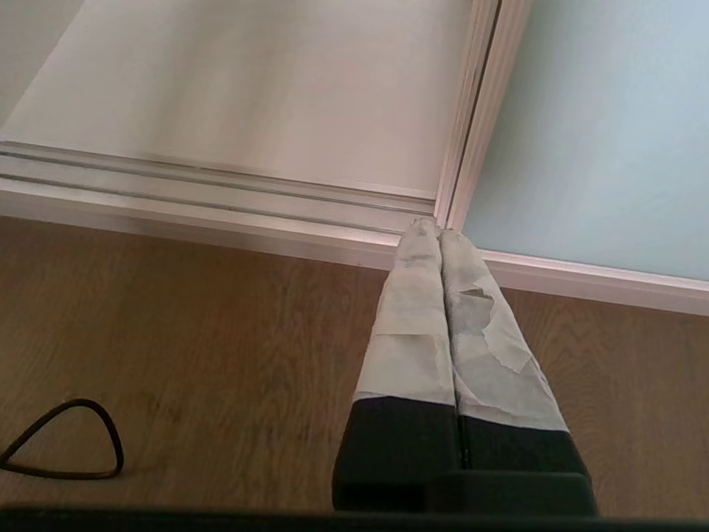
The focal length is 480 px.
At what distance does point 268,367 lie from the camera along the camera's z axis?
0.671 metres

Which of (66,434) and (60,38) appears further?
(60,38)

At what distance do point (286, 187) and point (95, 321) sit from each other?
33.4 centimetres

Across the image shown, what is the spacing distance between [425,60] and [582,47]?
499 millimetres

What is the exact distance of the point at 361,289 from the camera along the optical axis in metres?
0.718

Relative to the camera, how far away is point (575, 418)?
25.17 inches

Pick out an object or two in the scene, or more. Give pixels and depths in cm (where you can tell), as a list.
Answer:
- door (655,132): 41.9 cm
- black cable (26,442)

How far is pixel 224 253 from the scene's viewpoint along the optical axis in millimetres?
749

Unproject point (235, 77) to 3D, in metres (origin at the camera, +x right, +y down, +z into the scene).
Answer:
(-0.195, -0.312, 0.807)

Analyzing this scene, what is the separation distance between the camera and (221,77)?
807 millimetres

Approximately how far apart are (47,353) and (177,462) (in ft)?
0.809

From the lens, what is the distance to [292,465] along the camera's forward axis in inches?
24.22

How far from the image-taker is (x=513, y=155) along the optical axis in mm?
478

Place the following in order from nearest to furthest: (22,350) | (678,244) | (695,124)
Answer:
1. (695,124)
2. (678,244)
3. (22,350)

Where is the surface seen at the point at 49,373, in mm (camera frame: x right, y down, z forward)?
(-412, 146, 676)

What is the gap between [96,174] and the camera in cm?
73.8

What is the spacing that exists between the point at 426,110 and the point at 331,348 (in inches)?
16.20

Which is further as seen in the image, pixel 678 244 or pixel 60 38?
pixel 60 38
